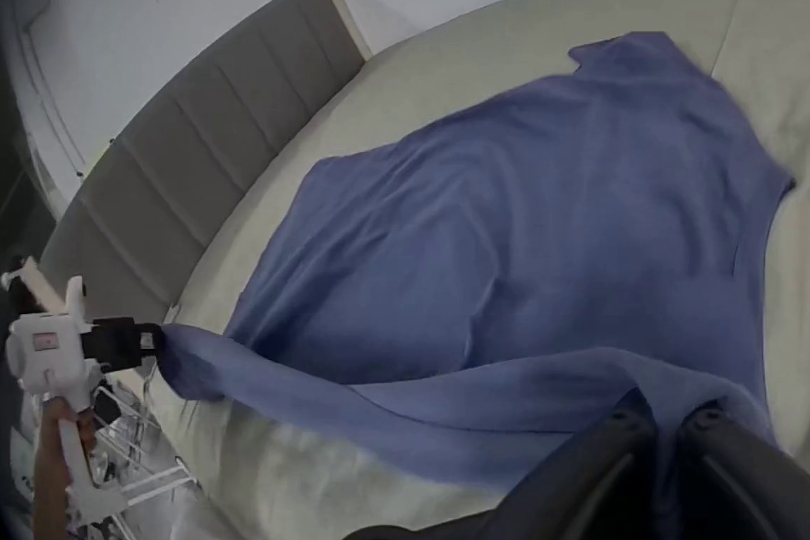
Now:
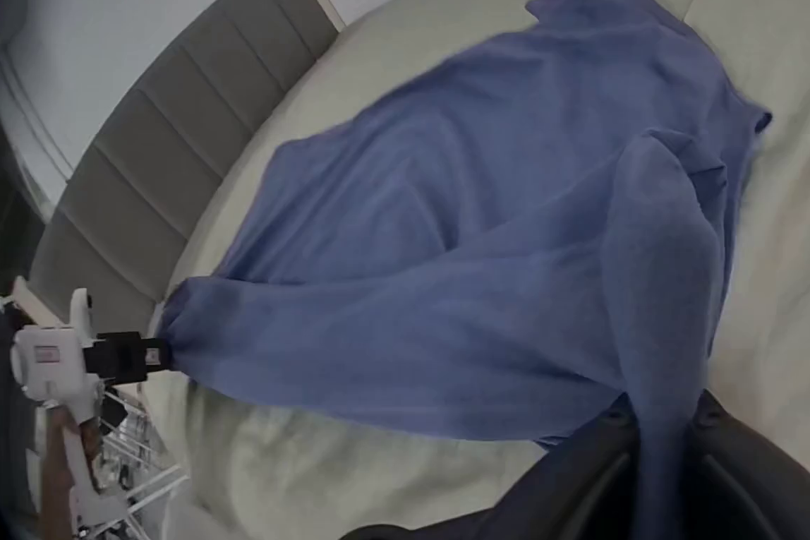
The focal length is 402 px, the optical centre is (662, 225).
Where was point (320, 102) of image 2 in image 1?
[350, 127]
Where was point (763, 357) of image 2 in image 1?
[783, 372]
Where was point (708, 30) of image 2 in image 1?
[731, 85]
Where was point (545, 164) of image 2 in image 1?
[585, 201]
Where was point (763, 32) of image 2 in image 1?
[780, 87]
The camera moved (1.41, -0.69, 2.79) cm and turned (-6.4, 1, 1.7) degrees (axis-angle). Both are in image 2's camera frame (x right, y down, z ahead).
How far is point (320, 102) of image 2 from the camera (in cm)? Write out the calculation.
In image 1: (350, 127)
Lens distortion: too large to triangulate
Depth ≈ 50.3 cm
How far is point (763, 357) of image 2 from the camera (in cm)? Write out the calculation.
In image 1: (783, 372)
Lens distortion: too large to triangulate
Depth ≈ 16.1 cm
